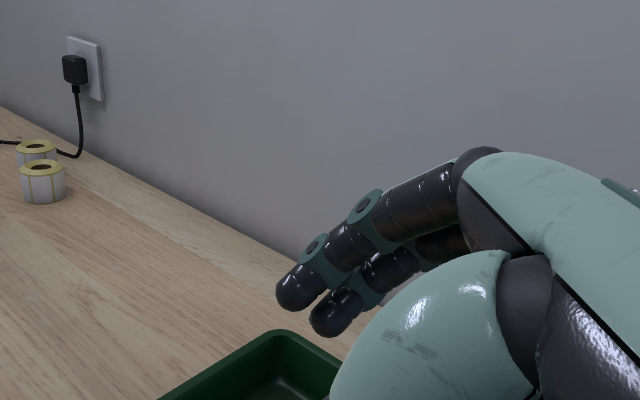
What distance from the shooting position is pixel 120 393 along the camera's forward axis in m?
0.445

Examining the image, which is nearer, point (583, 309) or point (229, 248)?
point (583, 309)

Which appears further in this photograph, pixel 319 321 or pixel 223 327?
pixel 223 327

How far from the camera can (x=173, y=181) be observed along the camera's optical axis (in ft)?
2.553

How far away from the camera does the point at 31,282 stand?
1.875ft

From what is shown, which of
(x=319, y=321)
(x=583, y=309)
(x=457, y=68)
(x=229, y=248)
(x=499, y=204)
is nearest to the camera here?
(x=583, y=309)

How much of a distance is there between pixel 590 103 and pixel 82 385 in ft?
1.469

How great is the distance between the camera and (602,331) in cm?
6.2

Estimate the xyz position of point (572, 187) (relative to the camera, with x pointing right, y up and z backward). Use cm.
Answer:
(3.9, 0.2, -8.6)

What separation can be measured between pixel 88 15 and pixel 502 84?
62.7 centimetres

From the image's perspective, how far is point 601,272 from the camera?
6.7cm

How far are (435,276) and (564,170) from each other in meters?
0.032

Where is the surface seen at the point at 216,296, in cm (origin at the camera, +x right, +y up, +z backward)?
(-10.7, -10.0, -57.4)

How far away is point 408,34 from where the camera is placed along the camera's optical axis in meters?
0.479

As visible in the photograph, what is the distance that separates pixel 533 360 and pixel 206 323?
0.490 m

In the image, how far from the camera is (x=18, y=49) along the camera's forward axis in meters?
0.983

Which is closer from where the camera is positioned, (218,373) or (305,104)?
(218,373)

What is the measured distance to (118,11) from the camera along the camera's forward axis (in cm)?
75.2

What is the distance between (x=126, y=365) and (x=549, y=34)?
1.407 ft

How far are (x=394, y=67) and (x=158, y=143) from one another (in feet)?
1.334

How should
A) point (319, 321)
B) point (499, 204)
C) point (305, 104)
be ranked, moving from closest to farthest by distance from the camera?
point (499, 204) → point (319, 321) → point (305, 104)

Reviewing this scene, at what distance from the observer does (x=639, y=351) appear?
5.7 centimetres

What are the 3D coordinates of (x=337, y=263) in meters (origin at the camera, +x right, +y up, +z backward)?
(0.005, -0.018, -0.156)
